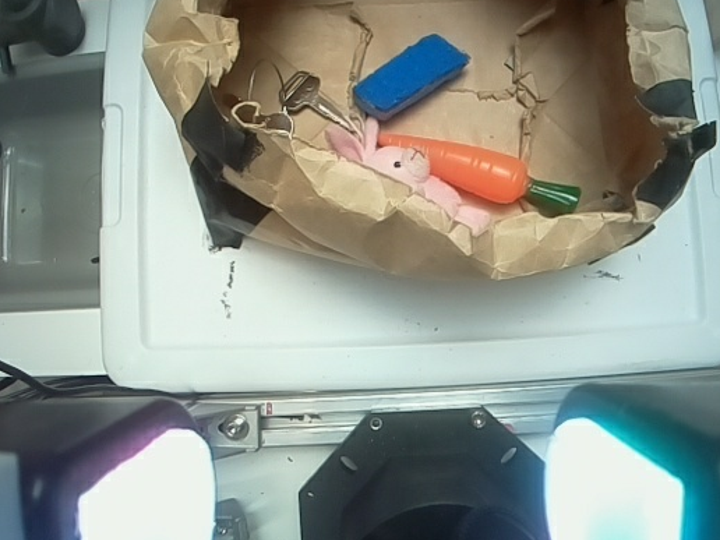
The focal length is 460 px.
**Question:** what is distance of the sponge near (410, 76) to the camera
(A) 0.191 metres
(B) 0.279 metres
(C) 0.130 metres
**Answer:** B

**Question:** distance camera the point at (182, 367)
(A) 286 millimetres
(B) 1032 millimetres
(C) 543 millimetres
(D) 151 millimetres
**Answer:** A

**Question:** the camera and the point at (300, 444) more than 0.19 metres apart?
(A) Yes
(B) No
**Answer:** A

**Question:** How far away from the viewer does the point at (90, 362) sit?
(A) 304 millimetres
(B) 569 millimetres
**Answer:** A

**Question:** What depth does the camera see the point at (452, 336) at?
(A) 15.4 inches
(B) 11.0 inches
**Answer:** B

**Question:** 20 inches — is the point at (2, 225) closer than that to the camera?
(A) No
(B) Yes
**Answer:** B

